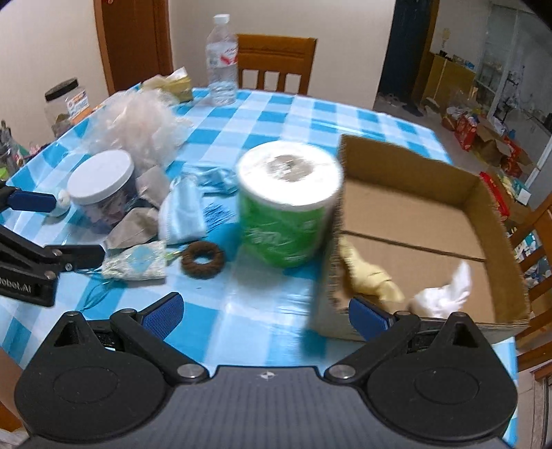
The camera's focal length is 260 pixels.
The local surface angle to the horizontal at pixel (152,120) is 64°.
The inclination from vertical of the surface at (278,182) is 89°.
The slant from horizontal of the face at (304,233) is 90°.
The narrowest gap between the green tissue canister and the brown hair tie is 2.3 centimetres.
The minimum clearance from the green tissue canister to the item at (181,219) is 4.2 centimetres.
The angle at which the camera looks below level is 49°.
